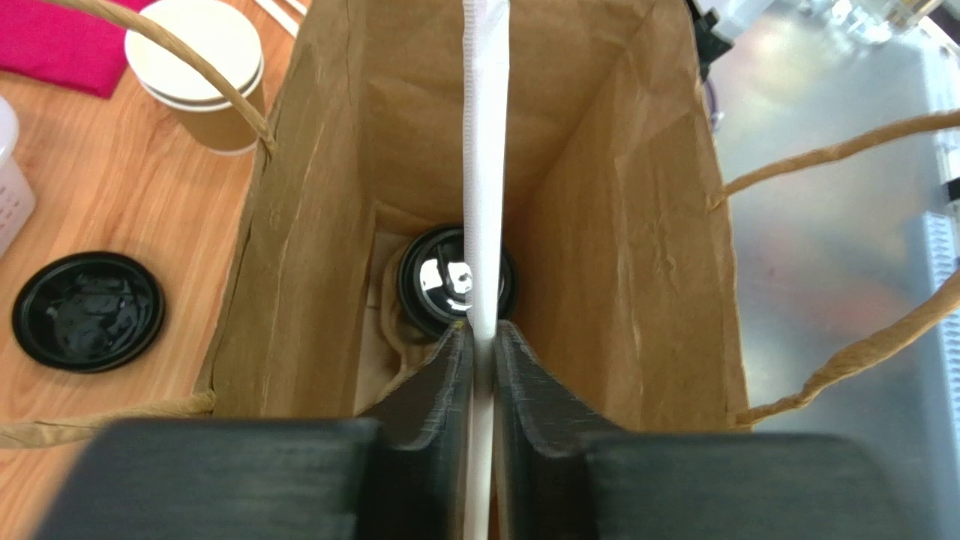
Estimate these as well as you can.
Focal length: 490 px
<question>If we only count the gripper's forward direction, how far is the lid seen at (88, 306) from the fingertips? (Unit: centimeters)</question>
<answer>13.0 cm</answer>
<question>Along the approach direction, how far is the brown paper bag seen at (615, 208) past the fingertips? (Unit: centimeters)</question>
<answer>10.2 cm</answer>
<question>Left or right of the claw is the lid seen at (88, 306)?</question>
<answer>left</answer>
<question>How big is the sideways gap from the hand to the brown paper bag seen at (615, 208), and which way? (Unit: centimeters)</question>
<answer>right: 6.5 cm</answer>
